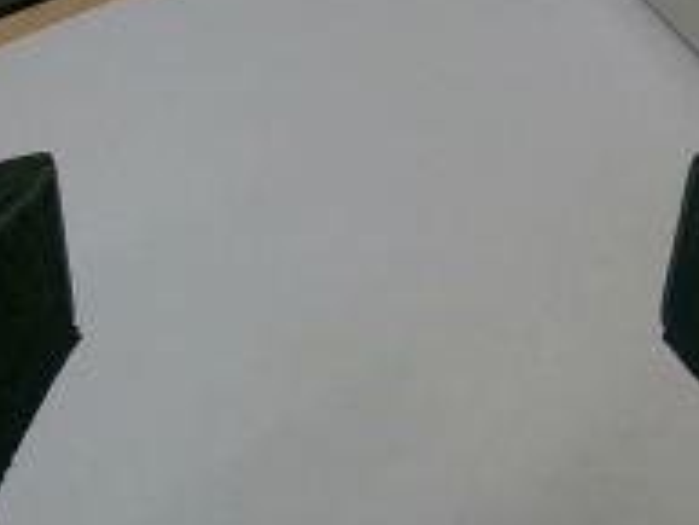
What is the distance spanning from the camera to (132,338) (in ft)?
0.86

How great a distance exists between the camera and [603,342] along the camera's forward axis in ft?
0.78

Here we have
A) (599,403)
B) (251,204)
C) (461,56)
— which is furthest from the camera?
(461,56)

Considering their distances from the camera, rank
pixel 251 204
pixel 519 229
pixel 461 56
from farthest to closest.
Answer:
pixel 461 56
pixel 251 204
pixel 519 229

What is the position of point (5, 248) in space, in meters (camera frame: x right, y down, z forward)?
(-0.038, -0.002, 0.085)

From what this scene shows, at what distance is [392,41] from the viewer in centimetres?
40.4

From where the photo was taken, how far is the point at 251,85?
1.272 feet

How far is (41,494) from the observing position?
218 millimetres

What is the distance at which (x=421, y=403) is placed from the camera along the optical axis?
22.7 cm

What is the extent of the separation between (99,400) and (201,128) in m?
0.16

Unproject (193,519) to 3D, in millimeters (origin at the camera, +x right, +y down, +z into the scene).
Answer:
(-41, 67, 207)

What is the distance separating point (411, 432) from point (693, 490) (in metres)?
0.07

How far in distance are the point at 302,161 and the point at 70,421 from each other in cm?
14.6

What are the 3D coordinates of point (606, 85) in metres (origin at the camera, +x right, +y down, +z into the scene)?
(0.112, -0.078, 0.345)

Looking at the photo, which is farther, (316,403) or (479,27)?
(479,27)

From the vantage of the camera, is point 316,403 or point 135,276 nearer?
point 316,403

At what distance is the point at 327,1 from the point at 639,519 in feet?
1.15

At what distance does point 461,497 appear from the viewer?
203 mm

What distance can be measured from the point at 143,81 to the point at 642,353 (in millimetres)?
289

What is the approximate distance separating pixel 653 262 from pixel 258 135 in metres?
0.18

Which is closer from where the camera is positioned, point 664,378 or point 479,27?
point 664,378

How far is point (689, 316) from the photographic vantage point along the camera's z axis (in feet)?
0.34

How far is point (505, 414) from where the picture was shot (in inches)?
8.70
